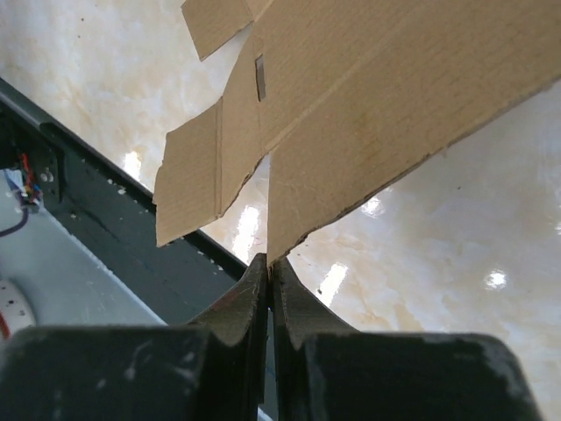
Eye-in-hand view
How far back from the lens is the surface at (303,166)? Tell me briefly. Roughly 0.128 meters from the viewpoint.
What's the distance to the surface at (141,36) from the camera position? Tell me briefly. 0.250 meters.
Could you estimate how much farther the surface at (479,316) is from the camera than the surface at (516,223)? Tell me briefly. Close to 0.025 meters.
